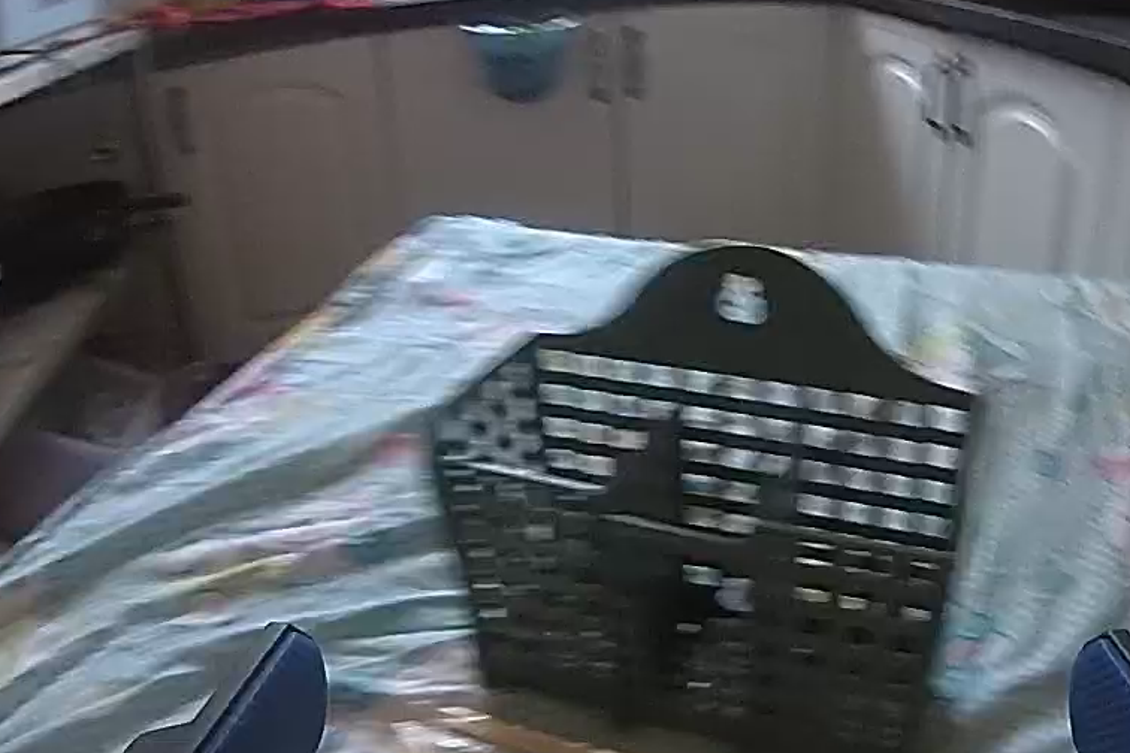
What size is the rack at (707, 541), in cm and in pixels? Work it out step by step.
Actual size ~ 17.8 cm
Edge pixels: (643, 727), (769, 248)
Size in the image = sqrt((769 - 643)**2 + (727 - 248)**2) = 495 px
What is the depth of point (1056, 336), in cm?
59.0
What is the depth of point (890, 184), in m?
1.500
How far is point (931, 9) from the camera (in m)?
1.217
